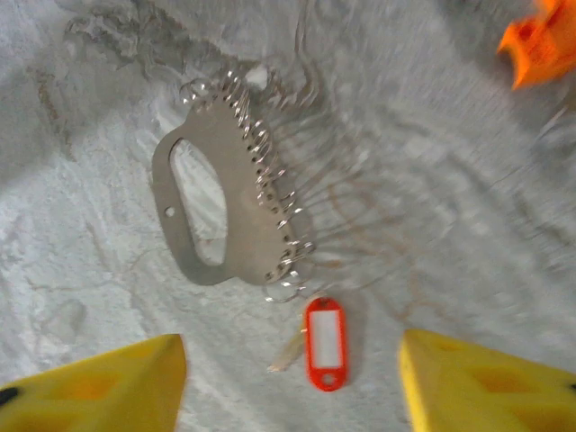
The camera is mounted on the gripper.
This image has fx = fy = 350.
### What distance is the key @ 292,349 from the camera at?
Roughly 197 mm

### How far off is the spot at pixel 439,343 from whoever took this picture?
Roughly 82 mm

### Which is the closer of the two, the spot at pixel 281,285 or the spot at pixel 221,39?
The spot at pixel 281,285

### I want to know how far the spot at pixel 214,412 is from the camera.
Roughly 197 mm

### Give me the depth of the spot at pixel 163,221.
Roughly 244 mm

